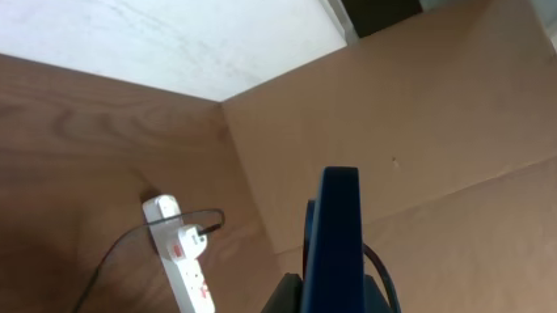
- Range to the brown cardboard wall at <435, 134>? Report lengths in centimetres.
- 92.5 centimetres
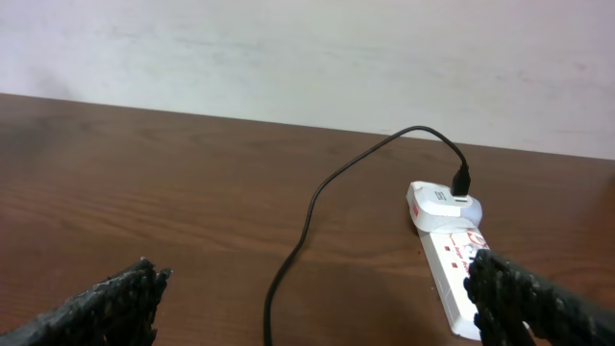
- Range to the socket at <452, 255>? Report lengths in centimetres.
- 30.5 centimetres
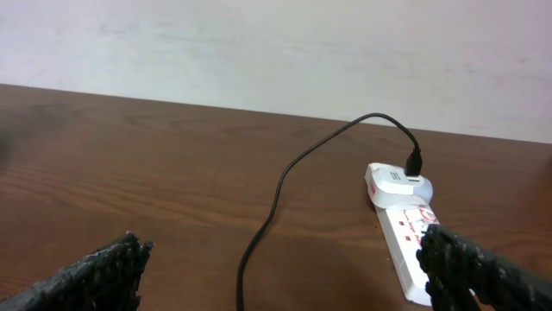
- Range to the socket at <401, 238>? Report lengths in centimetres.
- 29.5 centimetres
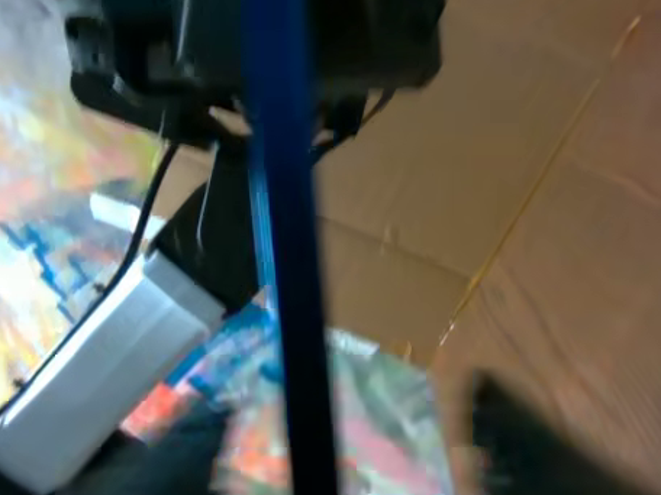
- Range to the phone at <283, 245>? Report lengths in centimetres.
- 5.9 centimetres
